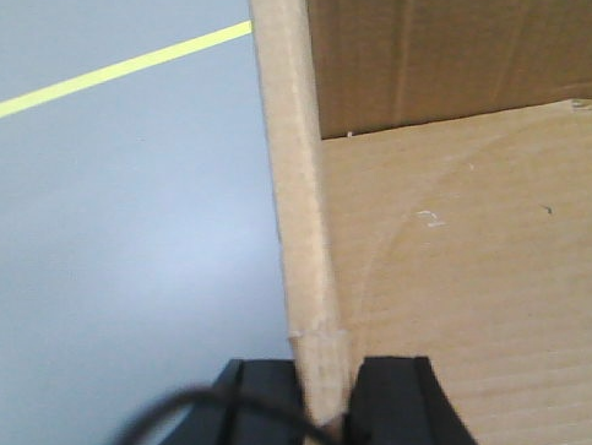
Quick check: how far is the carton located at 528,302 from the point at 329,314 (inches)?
approx. 9.2 inches
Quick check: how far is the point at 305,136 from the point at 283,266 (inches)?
approx. 0.9 inches
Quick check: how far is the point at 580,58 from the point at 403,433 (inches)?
approx. 11.4 inches
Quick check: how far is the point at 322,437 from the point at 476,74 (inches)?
approx. 10.5 inches
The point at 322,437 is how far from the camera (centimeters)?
approx. 9.0 centimeters
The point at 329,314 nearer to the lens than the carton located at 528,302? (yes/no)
yes
